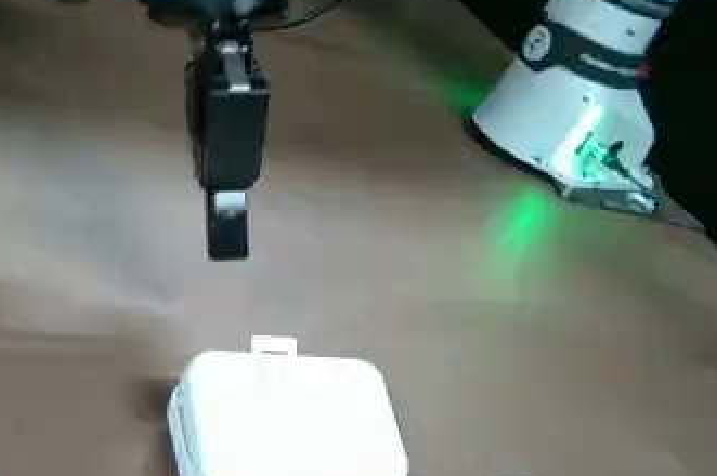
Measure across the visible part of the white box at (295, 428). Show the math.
Real size ≈ 11.2 cm
Opposite edges: (170, 428), (397, 428)
Apparent size = 397 - 170 = 227 px
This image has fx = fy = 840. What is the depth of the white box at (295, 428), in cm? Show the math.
Distance = focal length · real size / apparent size = 840 · 11.2 / 227 = 41.4 cm
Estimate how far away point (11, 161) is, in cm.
56.9
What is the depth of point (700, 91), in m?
0.934
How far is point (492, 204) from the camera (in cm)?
78.8
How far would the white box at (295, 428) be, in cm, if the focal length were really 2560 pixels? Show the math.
Distance = focal length · real size / apparent size = 2560 · 11.2 / 227 = 126.3 cm
